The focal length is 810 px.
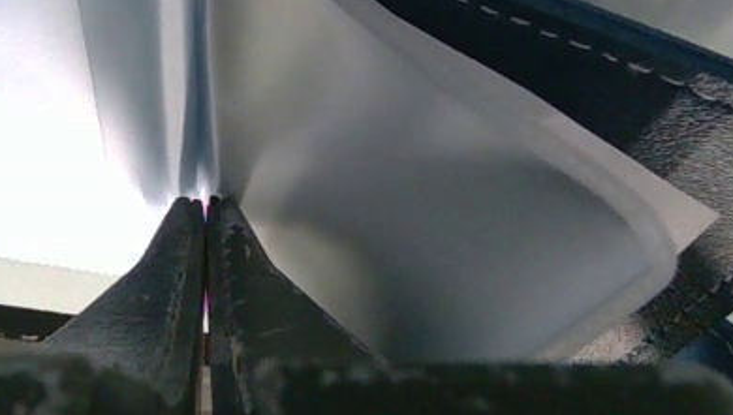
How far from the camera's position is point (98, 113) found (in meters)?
0.117

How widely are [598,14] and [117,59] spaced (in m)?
0.061

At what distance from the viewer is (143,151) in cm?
12.7

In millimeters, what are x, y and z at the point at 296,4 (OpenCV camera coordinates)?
(-9, -25, 98)

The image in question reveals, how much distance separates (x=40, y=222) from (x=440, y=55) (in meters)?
0.090

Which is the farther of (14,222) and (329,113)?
(14,222)

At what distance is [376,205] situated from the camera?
12.1 centimetres

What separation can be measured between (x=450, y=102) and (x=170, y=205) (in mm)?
62

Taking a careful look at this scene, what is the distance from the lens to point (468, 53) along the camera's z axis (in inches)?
3.89

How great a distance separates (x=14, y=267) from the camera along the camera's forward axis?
0.626 ft

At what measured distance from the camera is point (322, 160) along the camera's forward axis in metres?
0.119

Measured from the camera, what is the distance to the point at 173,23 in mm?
103

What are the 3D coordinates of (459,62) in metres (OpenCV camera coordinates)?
(0.011, -0.017, 0.099)

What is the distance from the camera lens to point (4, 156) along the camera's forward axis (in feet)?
0.420

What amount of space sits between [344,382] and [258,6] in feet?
0.239

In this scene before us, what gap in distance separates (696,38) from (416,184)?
0.140 ft

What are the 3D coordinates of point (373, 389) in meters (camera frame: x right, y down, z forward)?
(0.000, 0.008, 0.035)

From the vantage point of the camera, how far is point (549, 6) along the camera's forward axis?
99 millimetres

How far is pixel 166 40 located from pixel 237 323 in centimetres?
4.1
